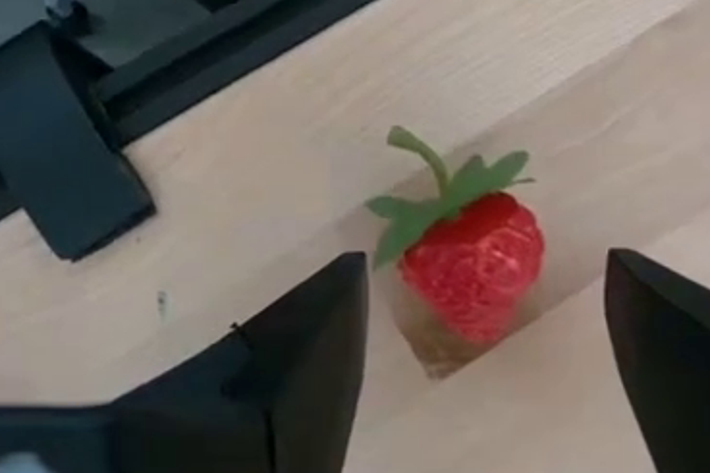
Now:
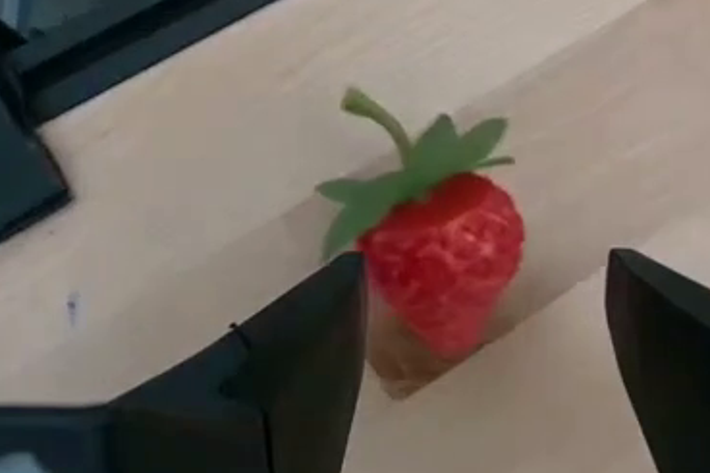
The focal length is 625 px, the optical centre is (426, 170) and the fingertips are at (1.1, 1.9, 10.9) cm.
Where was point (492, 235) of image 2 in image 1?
[515, 250]
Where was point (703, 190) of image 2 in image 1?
[707, 194]
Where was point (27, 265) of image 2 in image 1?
[123, 268]
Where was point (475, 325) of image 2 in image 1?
[501, 321]
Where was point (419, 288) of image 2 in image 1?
[454, 293]
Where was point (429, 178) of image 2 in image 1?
[462, 200]
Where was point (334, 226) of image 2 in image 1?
[383, 239]
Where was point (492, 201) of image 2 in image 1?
[516, 220]
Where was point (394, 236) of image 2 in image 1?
[433, 251]
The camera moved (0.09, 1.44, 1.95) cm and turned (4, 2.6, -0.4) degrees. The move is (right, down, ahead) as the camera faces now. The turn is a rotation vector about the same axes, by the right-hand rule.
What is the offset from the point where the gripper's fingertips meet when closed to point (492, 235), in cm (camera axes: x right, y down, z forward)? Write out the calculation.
Match in image 1: (515, 250)
Lens distortion: small
Corrected for the turn = (515, 250) rotated by (-4, -2.6, 0.4) degrees = (486, 295)
Disparity in y = 295 − 235 = 60 px
Pixels from centre = 295 − 170 = 125 px
Depth = (focal length × move down − pixels from centre × move ahead) / disparity = (625 × 1.44 − 125 × 1.95) / 60 = (900 − 243.75) / 60 = 656.25 / 60 = 10.9 cm
Right of the camera = (x − centre x) × depth / focal length = (492 − 426) × 10.9 / 625 = 1.2 cm
Down from the camera = (y − centre y) × depth / focal length = (235 − 170) × 10.9 / 625 = 1.1 cm
Offset = (right, down, depth) − fingertips = (1.2, 1.1, 10.9) − (1.1, 1.9, 10.9) = (0.1, -0.8, 0.0) cm
Between the fingers? yes
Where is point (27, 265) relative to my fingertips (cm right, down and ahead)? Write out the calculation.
Match in image 1: (123, 268)
Lens distortion: small
Corrected for the turn = (123, 268) rotated by (-4, -2.6, 0.4) degrees = (82, 314)
Disparity in x = 82 − 27 = 55 px
Pixels from centre = 82 − 426 = -344 px
Depth = (focal length × move right − pixels from centre × move ahead) / disparity = (625 × 0.09 − (-344) × 1.95) / 55 = (56.25 − (-670.8)) / 55 = 727.05 / 55 = 13.2 cm
Right of the camera = (x − centre x) × depth / focal length = (27 − 426) × 13.2 / 625 = -8.4 cm
Down from the camera = (y − centre y) × depth / focal length = (265 − 170) × 13.2 / 625 = 2.0 cm
Offset = (right, down, depth) − fingertips = (-8.4, 2.0, 13.2) − (1.1, 1.9, 10.9) = (-9.5, 0.1, 2.3) cm
Between the fingers? no
